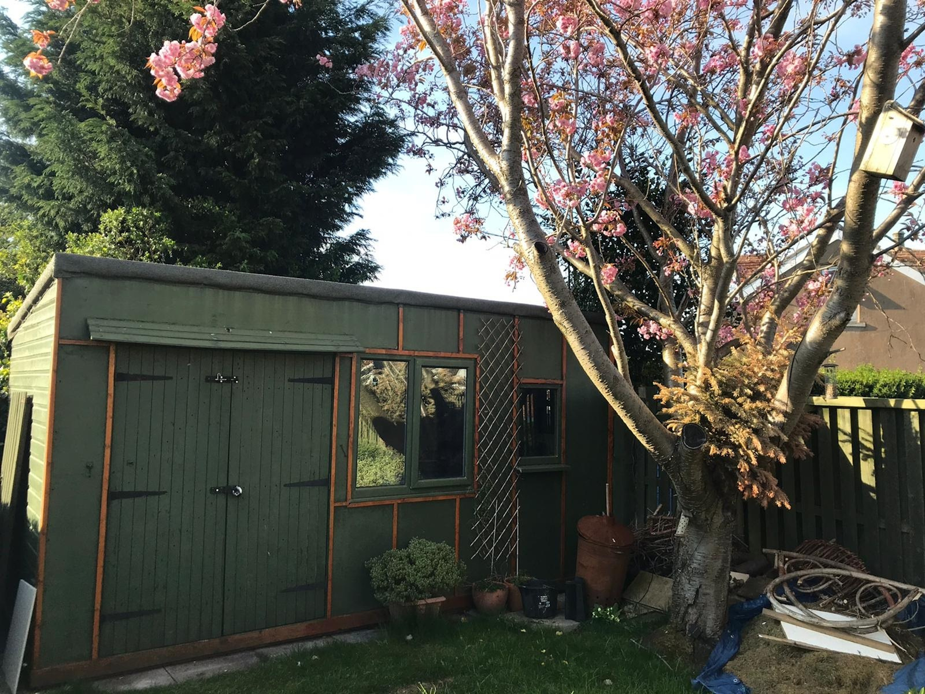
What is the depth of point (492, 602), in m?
5.793
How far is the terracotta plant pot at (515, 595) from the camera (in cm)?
593.0
